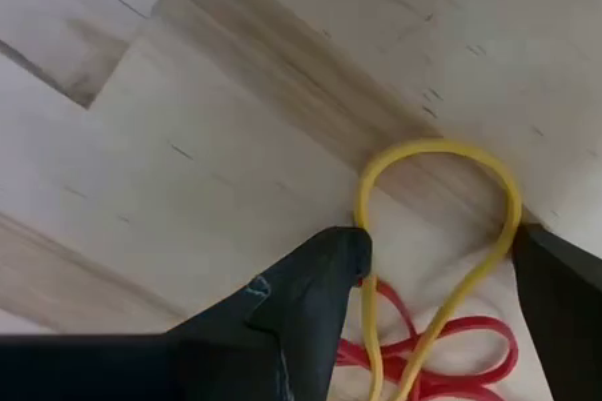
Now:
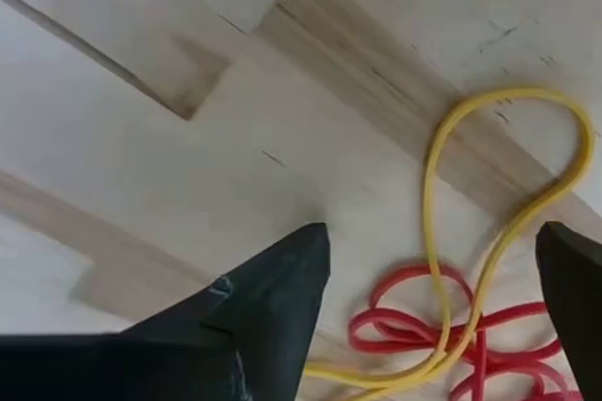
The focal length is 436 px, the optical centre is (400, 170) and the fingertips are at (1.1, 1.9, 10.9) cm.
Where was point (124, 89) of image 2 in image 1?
[16, 73]
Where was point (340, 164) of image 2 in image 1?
[257, 162]
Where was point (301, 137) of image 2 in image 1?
[211, 131]
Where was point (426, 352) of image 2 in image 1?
[367, 375]
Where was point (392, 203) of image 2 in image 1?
[321, 211]
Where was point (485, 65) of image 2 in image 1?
[406, 54]
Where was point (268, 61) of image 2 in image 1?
[168, 46]
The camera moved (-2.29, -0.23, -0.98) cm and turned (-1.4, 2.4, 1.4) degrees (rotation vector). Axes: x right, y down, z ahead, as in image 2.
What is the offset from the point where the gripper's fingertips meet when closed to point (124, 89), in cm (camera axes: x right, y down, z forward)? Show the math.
Same point in image 1: (16, 73)
Lens distortion: small
With the camera's turn undone = (16, 73) rotated by (1.4, -2.4, -1.4) degrees = (-23, 68)
Shift in x = -23 - 124 = -147 px
Pixels from centre = -23 - 400 = -423 px
Depth = (focal length * move right - pixels from centre * move ahead) / shift = (436 * (-2.29) - (-423) * (-0.98)) / (-147) = (-998.44 - 414.54) / (-147) = -1412.98 / (-147) = 9.6 cm
Right of the camera = (x - centre x) * depth / focal length = (124 - 400) * 9.6 / 436 = -6.1 cm
Down from the camera = (y - centre y) * depth / focal length = (89 - 170) * 9.6 / 436 = -1.8 cm
Offset = (right, down, depth) - fingertips = (-6.1, -1.8, 9.6) - (1.1, 1.9, 10.9) = (-7.2, -3.7, -1.3) cm
Between the fingers? no
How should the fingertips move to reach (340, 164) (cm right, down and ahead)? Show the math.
Same point in image 1: (257, 162)
Lens distortion: small
With the camera's turn undone = (257, 162) rotated by (1.4, -2.4, -1.4) degrees = (236, 155)
Shift in x = 236 - 340 = -104 px
Pixels from centre = 236 - 400 = -164 px
Depth = (focal length * move right - pixels from centre * move ahead) / shift = (436 * (-2.29) - (-164) * (-0.98)) / (-104) = (-998.44 - 160.72) / (-104) = -1159.16 / (-104) = 11.1 cm
Right of the camera = (x - centre x) * depth / focal length = (340 - 400) * 11.1 / 436 = -1.5 cm
Down from the camera = (y - centre y) * depth / focal length = (164 - 170) * 11.1 / 436 = -0.2 cm
Offset = (right, down, depth) - fingertips = (-1.5, -0.2, 11.1) - (1.1, 1.9, 10.9) = (-2.6, -2.1, 0.2) cm
Between the fingers? maybe
